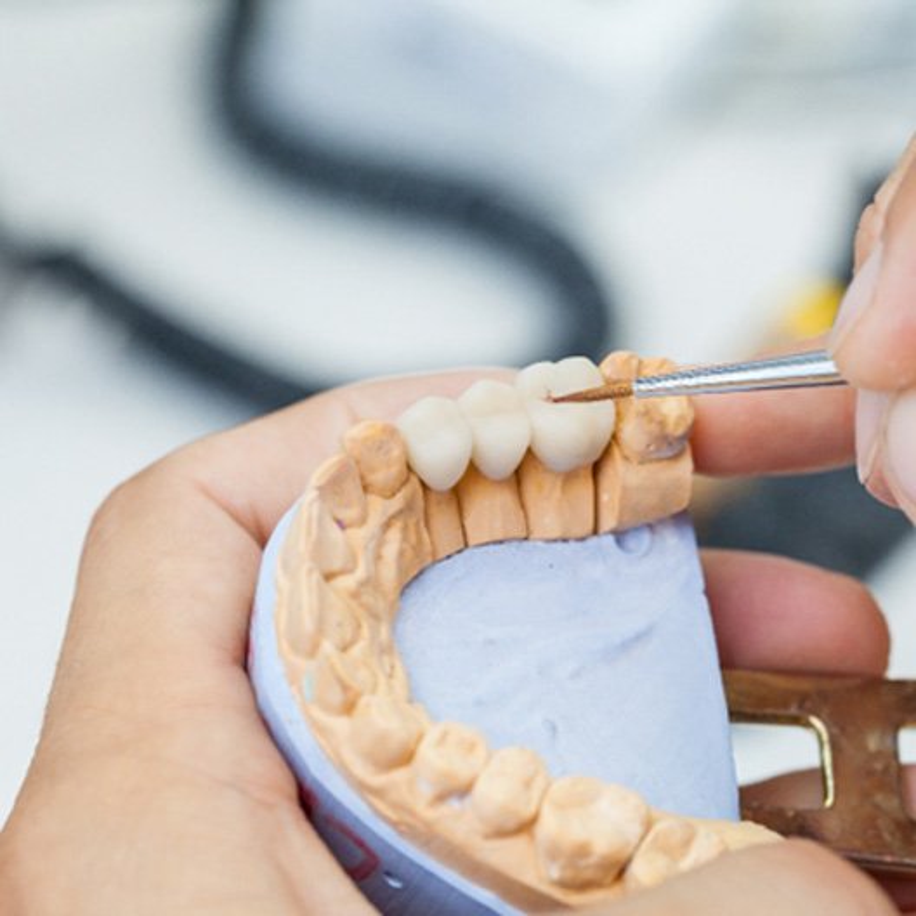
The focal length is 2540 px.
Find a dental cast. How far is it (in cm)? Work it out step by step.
Position in the image: (427, 526)
Edges: (464, 396), (510, 901)
Size in pixels = sqrt((510 - 464)^2 + (901 - 396)^2) = 507 px
Real size: about 4.9 cm
Distance from the camera = focal length * real size / size in pixels = 2540 * 4.9 / 507 = 24.5 cm
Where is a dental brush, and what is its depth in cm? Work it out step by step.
Position in the image: (719, 379)
Edges: (552, 399), (833, 368)
Size in pixels = sqrt((833 - 552)^2 + (399 - 368)^2) = 283 px
Real size: about 2.8 cm
Distance from the camera = focal length * real size / size in pixels = 2540 * 2.8 / 283 = 25.1 cm
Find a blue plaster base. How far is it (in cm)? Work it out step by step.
Position in the image: (580, 660)
Edges: (413, 583), (729, 732)
Size in pixels = sqrt((729 - 413)^2 + (732 - 583)^2) = 349 px
Real size: about 3.6 cm
Distance from the camera = focal length * real size / size in pixels = 2540 * 3.6 / 349 = 26.2 cm
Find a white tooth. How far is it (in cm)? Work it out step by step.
Position in the image: (566, 420)
Edges: (552, 363), (580, 465)
Size in pixels = sqrt((580 - 552)^2 + (465 - 363)^2) = 106 px
Real size: about 1.1 cm
Distance from the camera = focal length * real size / size in pixels = 2540 * 1.1 / 106 = 26.4 cm
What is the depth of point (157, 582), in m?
0.274
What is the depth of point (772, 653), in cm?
31.7
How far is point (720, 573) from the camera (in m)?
0.321
